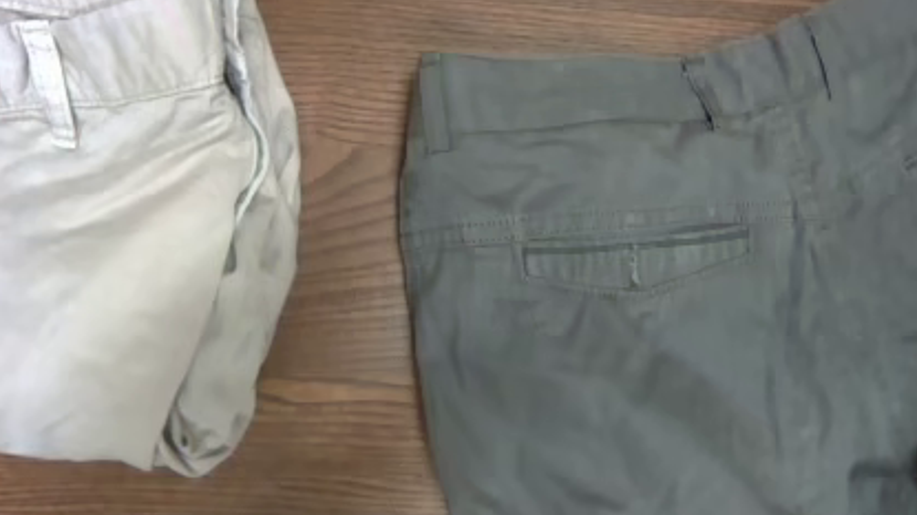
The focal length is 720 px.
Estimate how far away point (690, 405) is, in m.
0.397
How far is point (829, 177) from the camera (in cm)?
40.8
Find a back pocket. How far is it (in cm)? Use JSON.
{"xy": [633, 264], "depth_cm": 39.4}
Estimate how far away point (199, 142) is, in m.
0.317
